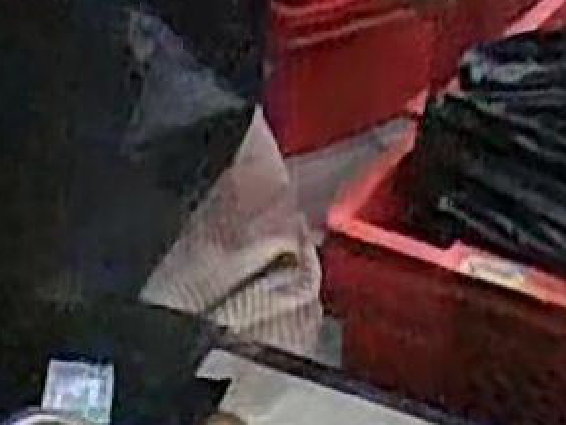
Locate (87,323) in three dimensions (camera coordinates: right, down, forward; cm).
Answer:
(-12.4, 7.1, 92.4)

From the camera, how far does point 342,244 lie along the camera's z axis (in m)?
0.88

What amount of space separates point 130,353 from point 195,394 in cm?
5.0

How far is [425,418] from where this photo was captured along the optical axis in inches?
35.28

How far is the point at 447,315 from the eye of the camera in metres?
0.88

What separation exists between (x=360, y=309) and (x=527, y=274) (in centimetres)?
10.5

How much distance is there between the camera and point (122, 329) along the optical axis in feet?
3.05

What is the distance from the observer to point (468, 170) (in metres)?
0.90

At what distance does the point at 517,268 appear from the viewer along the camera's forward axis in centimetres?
85.8

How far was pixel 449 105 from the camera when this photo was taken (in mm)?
919

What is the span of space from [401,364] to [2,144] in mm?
278

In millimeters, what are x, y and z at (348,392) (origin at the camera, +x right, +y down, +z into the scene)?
(42, 115, 912)

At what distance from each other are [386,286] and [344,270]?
0.03m

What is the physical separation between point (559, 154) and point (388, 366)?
171 millimetres

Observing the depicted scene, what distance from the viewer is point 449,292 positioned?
872 mm

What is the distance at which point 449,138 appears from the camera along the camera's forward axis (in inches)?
35.94

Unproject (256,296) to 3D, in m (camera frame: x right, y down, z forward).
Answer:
(-0.020, 0.064, 1.095)
